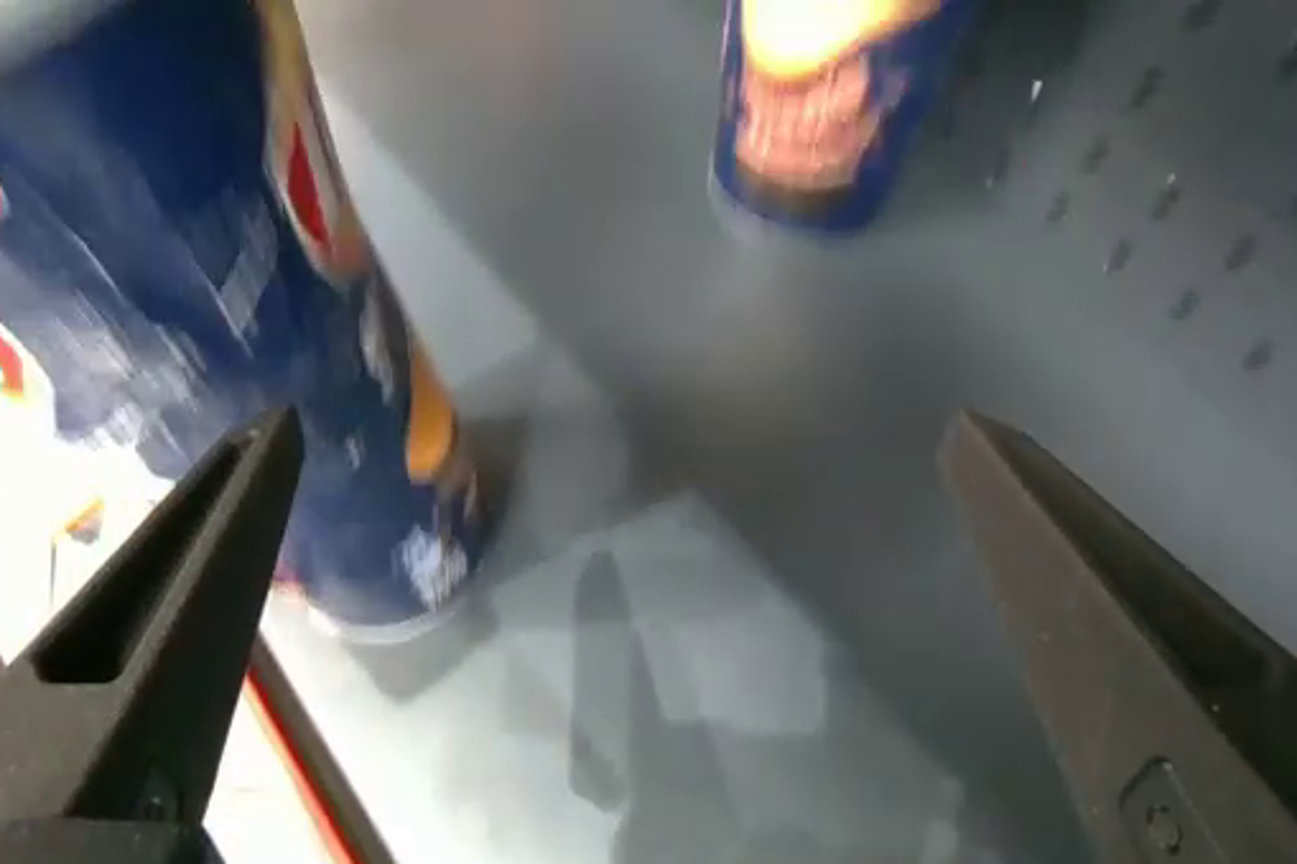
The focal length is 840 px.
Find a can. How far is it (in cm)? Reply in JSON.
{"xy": [831, 62], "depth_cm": 22.8}
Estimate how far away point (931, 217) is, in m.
0.293
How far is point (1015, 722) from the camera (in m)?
0.237
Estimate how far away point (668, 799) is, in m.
0.235
